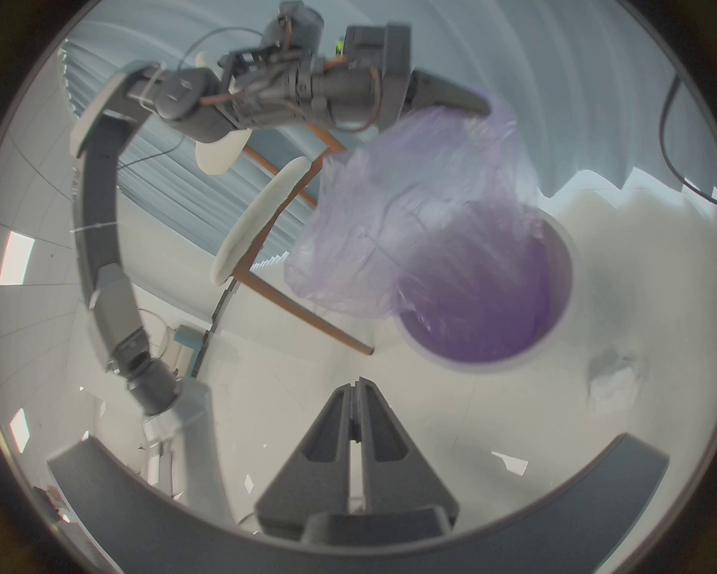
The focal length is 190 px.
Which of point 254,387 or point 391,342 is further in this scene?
point 254,387

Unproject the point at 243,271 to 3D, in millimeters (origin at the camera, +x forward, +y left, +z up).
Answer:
(313, 203, 30)

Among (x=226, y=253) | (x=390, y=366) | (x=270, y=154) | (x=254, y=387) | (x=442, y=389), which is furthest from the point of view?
(x=254, y=387)

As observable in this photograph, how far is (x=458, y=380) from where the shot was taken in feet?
1.167

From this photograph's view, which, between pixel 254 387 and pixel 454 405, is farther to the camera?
pixel 254 387

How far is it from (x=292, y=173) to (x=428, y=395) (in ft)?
1.811

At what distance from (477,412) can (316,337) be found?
627mm

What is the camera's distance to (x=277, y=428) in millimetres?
644

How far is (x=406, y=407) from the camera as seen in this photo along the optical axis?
1.297 feet

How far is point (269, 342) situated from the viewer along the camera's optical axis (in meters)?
1.058

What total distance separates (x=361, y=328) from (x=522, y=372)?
0.461 m

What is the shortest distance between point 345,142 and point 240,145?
0.352m

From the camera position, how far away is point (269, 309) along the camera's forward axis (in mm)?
1318

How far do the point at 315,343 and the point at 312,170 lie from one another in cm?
61.2

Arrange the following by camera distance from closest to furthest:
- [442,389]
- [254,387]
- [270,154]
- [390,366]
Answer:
[442,389] → [390,366] → [270,154] → [254,387]

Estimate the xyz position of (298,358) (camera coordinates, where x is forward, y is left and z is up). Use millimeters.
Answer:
(789, 256, -305)

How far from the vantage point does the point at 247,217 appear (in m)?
0.290

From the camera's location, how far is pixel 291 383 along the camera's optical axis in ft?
2.403

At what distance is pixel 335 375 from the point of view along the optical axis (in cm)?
59.6

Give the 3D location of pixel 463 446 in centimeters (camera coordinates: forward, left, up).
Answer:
(27.3, -20.2, -30.0)

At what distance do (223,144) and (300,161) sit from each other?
0.385 metres

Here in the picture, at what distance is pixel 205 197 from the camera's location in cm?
109.3

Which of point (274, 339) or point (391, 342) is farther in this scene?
point (274, 339)
